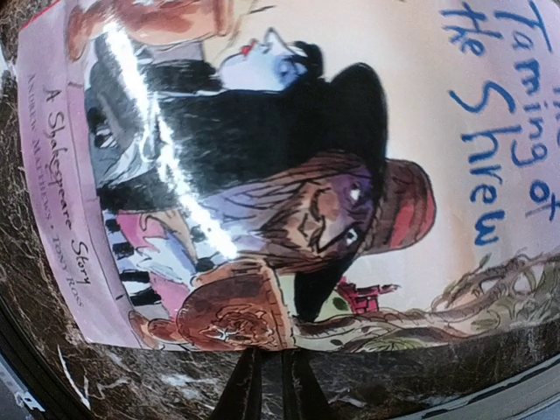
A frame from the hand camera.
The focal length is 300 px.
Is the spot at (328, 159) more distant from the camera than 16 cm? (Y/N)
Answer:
N
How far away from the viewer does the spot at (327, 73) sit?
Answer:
6.3 cm
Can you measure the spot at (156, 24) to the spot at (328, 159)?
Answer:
5.9 cm
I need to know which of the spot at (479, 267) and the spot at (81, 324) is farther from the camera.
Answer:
The spot at (81, 324)
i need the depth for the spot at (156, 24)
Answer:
6.6 cm
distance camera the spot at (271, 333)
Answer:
8.5 cm
